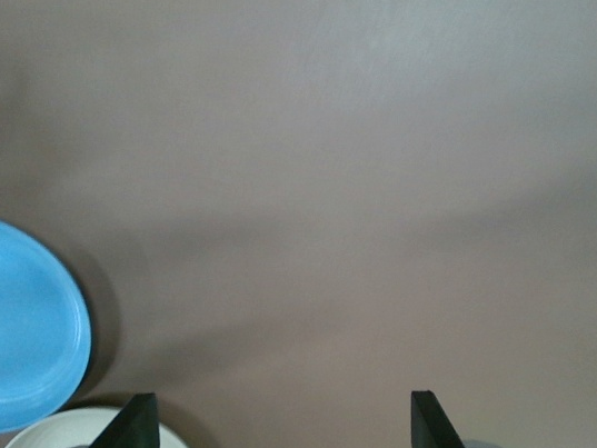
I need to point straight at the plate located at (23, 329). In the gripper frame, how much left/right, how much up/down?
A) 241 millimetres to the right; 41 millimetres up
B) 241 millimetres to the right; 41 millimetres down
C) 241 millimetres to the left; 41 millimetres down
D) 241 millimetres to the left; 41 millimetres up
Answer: C) 241 millimetres to the left; 41 millimetres down
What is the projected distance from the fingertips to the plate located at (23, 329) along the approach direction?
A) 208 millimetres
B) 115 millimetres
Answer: A) 208 millimetres
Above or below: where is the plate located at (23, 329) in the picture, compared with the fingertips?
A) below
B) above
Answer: B) above
